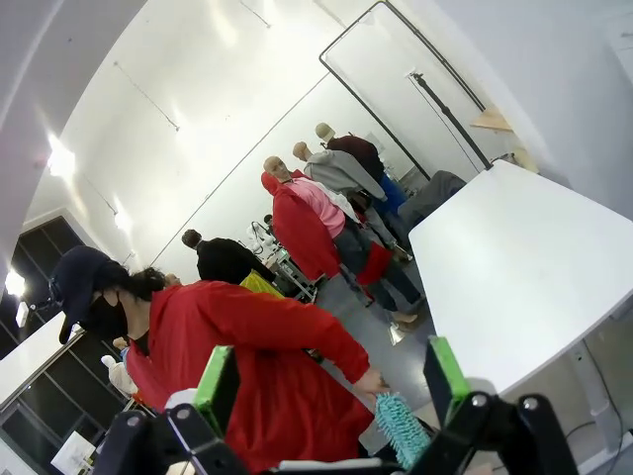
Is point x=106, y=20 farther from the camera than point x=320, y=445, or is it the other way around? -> Point x=106, y=20.
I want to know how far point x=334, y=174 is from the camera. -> About 315.8cm.
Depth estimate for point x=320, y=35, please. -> About 414.2cm.
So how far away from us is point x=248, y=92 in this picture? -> About 451.5cm.
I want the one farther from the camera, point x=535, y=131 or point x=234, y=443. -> Point x=535, y=131.
